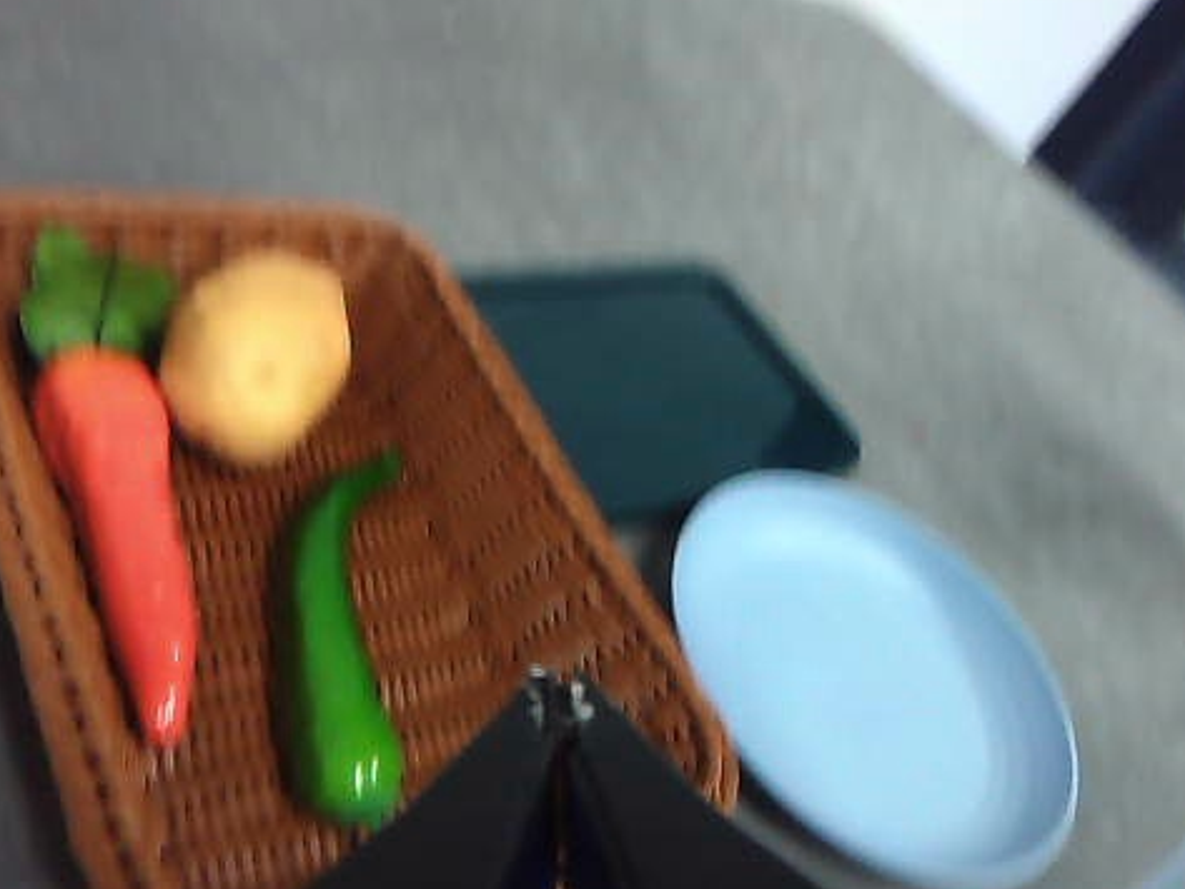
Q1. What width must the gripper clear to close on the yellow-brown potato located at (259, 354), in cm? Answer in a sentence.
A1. A grasp on the yellow-brown potato located at (259, 354) requires a jaw opening of about 7 centimetres.

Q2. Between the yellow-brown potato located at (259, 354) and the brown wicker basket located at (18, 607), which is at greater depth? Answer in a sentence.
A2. Seen from the camera, of the yellow-brown potato located at (259, 354) and the brown wicker basket located at (18, 607) the further one is the yellow-brown potato.

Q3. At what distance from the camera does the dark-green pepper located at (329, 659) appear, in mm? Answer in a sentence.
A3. Measured from the camera, the dark-green pepper located at (329, 659) is 344 millimetres away.

